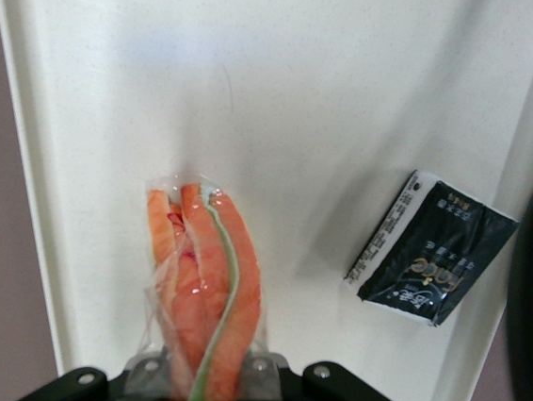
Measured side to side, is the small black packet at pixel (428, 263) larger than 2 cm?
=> yep
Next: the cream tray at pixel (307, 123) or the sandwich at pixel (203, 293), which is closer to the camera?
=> It's the sandwich.
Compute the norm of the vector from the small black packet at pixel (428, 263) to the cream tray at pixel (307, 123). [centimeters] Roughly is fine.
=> Approximately 9 cm.
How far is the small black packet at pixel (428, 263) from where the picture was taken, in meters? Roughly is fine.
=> Somewhere near 0.18 m.
